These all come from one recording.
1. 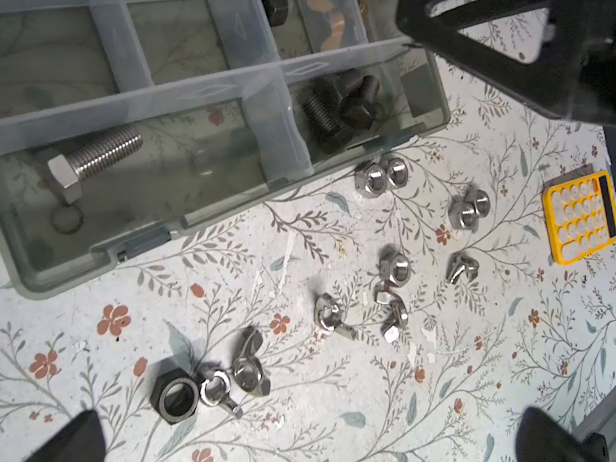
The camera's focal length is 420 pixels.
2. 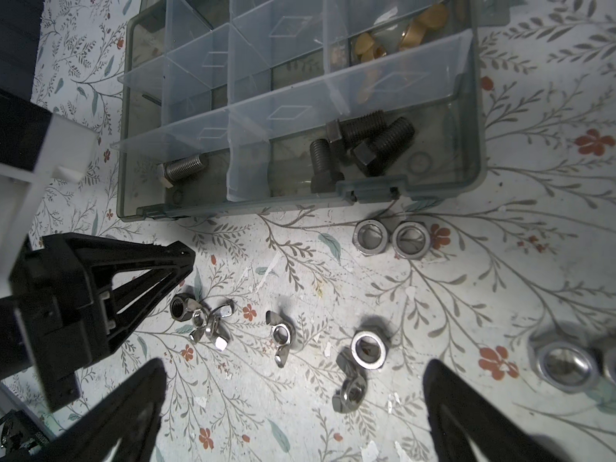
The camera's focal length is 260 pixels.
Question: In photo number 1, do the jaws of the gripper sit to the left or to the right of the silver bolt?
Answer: Right

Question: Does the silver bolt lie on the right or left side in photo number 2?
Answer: Left

